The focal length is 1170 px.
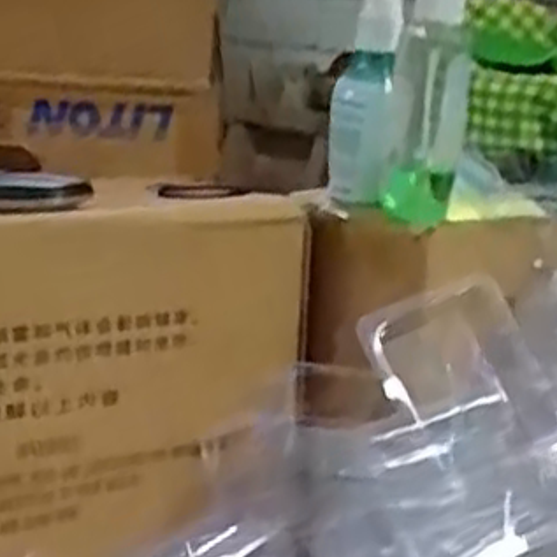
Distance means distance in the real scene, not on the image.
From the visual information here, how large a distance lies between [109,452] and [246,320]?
93 mm

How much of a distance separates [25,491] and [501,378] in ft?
0.730

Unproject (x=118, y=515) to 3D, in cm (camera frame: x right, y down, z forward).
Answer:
(-7.8, 11.5, 55.9)

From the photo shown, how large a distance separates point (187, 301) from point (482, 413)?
150mm

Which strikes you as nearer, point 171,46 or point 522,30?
point 522,30

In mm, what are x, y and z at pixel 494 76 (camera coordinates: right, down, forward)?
(120, -111, 665)

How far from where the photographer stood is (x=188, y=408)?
569mm

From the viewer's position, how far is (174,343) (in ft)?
1.834

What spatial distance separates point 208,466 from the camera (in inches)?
22.68

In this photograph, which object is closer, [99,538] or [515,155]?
[99,538]

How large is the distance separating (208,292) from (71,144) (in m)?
0.240

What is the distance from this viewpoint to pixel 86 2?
35.45 inches

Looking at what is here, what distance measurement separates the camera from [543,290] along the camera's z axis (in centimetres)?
57.3

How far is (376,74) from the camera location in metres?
0.611

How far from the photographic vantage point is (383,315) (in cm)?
54.2

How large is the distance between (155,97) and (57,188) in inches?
9.50

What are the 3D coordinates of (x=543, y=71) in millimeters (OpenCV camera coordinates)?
(147, -114, 663)

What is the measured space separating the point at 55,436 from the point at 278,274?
0.136 meters

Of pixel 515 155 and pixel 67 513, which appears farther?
pixel 515 155

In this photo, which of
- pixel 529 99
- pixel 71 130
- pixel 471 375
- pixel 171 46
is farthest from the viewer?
pixel 171 46

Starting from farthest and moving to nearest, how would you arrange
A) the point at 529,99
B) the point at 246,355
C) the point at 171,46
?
1. the point at 171,46
2. the point at 529,99
3. the point at 246,355

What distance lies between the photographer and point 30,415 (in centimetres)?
52.2

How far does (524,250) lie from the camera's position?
584 millimetres
